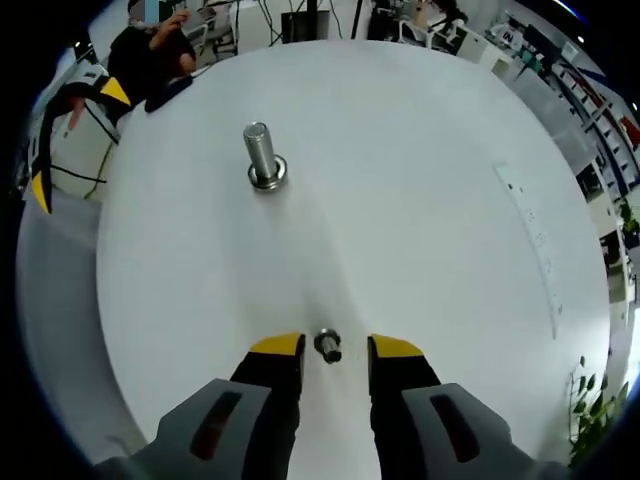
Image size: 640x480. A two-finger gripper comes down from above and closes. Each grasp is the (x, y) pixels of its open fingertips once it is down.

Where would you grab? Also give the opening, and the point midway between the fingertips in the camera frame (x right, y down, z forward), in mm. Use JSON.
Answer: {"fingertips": [[239, 165], [287, 150]], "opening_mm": 41, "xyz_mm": [-52, -71, 157]}

